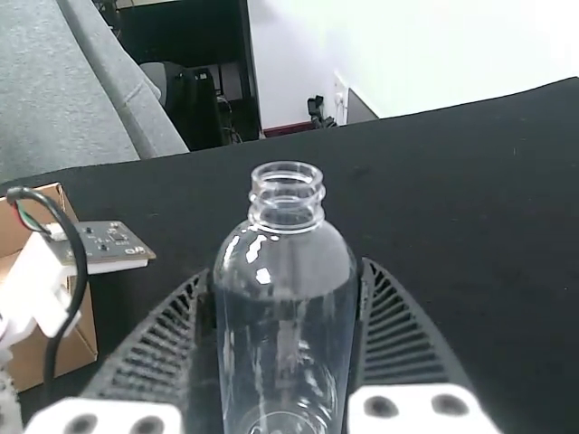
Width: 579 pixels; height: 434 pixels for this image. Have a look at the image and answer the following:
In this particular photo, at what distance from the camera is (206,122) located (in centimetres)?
132.7

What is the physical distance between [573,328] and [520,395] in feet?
0.193

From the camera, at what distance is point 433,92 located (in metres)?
0.869

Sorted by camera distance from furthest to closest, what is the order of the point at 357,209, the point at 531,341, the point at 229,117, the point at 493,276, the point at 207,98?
the point at 229,117, the point at 207,98, the point at 357,209, the point at 493,276, the point at 531,341

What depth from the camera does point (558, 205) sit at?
321mm

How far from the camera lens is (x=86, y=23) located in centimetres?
58.4

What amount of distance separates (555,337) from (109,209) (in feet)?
1.175

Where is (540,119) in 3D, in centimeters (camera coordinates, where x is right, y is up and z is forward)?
(25.9, 9.3, 41.6)

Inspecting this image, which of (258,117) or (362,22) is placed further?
(258,117)

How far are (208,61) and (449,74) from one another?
92.0 centimetres

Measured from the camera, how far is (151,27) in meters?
1.322

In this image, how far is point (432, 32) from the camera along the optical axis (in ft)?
2.709

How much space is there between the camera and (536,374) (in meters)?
0.224

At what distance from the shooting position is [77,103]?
1.984 feet

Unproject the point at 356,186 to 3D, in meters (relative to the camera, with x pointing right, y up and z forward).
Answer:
(0.065, 0.022, 0.366)

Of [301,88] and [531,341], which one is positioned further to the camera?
[301,88]

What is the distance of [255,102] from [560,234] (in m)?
1.392

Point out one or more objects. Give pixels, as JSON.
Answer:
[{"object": "clear bottle", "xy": [284, 297]}]
